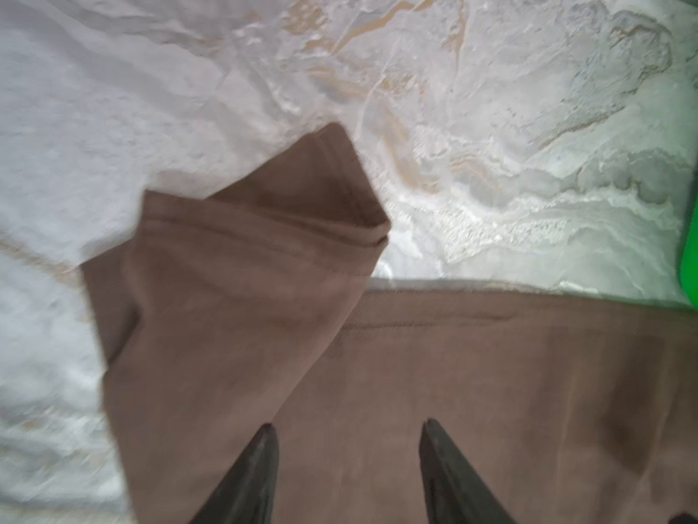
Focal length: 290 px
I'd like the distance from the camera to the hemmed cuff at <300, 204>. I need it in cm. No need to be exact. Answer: 17cm
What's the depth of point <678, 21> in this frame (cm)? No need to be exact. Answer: 20cm
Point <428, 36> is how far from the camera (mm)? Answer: 173mm
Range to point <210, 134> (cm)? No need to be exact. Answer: 16cm
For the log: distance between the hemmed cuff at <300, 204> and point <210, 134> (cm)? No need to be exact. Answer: 6cm
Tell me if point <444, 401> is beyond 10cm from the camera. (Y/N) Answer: Y
